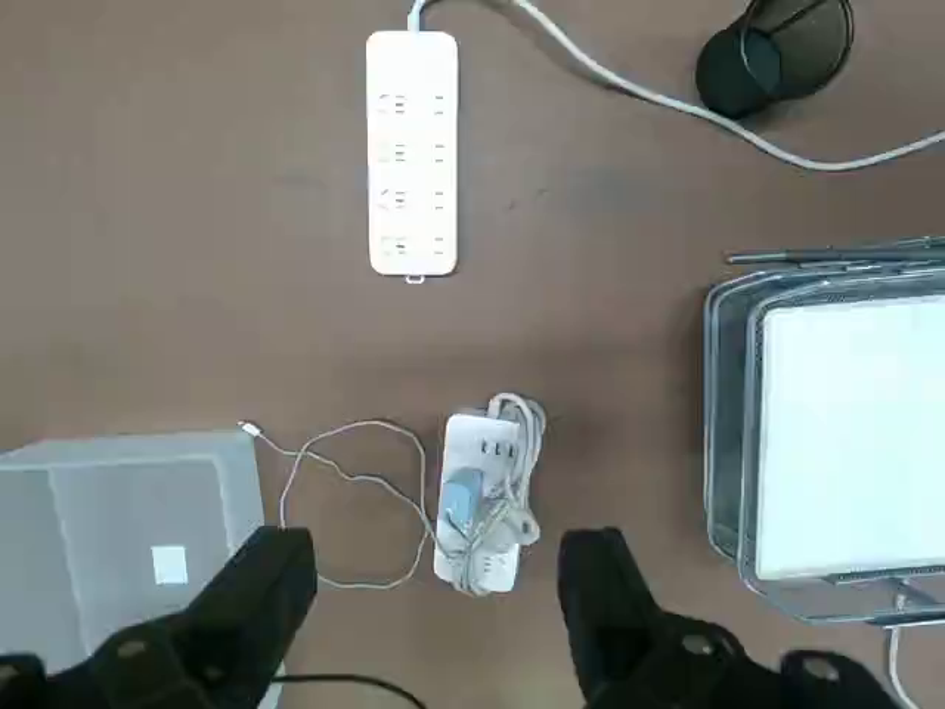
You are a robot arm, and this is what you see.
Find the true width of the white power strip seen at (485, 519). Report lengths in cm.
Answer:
8.3
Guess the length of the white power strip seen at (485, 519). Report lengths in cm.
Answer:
20.8
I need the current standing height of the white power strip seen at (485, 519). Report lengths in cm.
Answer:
8.3
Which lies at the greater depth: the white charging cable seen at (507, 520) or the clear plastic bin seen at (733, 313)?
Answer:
white charging cable
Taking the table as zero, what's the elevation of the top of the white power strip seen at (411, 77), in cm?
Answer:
2.2
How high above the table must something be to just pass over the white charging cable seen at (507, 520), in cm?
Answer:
6.8
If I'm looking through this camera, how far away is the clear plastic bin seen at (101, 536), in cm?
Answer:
61.2
